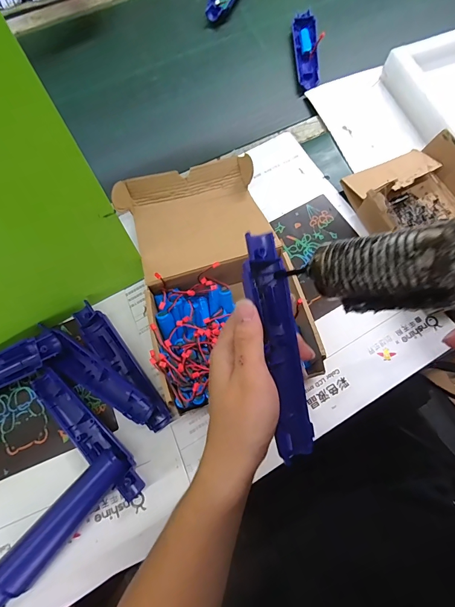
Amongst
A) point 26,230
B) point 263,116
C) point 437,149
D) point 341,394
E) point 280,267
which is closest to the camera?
point 280,267

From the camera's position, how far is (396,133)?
1.662 ft

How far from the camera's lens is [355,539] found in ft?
1.249

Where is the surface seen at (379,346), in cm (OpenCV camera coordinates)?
(17.9, 5.1, 40.5)

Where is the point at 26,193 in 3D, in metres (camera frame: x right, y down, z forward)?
(-0.362, -0.199, 0.622)

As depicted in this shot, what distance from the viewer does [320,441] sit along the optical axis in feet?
1.403

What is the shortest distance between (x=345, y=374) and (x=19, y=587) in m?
0.382

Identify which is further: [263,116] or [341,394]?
[263,116]

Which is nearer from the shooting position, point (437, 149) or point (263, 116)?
point (437, 149)

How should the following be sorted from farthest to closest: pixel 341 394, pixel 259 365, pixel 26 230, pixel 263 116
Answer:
pixel 26 230 → pixel 263 116 → pixel 341 394 → pixel 259 365

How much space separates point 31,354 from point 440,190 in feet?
1.846

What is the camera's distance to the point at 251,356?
233mm

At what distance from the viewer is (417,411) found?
700 millimetres

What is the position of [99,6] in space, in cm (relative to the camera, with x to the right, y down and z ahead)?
(-22.6, -52.4, 60.8)

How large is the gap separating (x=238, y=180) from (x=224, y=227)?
0.266 ft

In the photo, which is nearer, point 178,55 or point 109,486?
point 109,486

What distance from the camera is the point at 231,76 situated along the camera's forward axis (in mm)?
554

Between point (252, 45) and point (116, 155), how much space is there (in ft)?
0.999

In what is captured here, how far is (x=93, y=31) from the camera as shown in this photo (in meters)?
0.609

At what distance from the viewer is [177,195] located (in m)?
0.471

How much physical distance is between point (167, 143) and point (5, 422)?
0.441 meters

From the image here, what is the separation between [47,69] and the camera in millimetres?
585

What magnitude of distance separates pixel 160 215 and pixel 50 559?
392mm
